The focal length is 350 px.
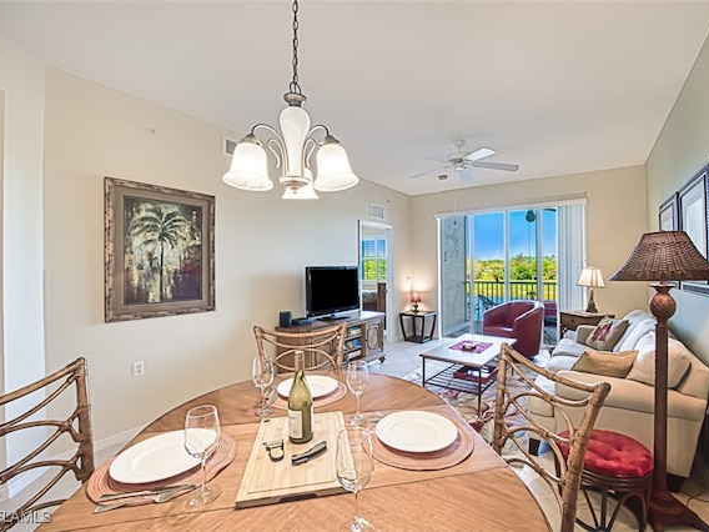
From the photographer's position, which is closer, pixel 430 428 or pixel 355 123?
pixel 430 428

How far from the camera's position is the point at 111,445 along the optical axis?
275 cm

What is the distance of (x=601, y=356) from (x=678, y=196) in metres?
1.70

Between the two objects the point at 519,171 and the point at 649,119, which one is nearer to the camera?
the point at 649,119

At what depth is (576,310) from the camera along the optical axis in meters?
5.36

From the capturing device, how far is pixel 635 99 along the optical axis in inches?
114

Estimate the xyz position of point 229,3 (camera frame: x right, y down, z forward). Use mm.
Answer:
(-653, -1372, 1869)

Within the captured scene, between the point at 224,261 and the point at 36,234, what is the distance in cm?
140

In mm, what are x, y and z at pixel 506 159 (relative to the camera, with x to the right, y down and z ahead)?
(1944, -1363, 4468)

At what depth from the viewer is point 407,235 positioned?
6711mm

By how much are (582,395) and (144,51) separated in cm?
359

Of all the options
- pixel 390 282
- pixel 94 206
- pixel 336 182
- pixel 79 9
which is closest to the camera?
pixel 336 182

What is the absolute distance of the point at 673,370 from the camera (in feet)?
6.63

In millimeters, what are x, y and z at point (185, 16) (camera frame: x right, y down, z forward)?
(-930, -1374, 1981)

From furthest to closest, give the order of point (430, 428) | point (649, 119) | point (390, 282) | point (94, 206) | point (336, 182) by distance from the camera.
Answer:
point (390, 282) > point (649, 119) > point (94, 206) > point (336, 182) > point (430, 428)

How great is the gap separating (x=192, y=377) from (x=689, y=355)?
3730 mm

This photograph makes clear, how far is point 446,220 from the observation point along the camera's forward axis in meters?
6.62

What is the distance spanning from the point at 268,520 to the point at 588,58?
302 cm

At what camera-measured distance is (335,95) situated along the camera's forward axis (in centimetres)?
283

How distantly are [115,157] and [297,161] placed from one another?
2.05 m

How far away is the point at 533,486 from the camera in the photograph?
215 centimetres

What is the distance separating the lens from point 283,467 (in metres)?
1.05

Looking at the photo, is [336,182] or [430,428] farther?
[336,182]
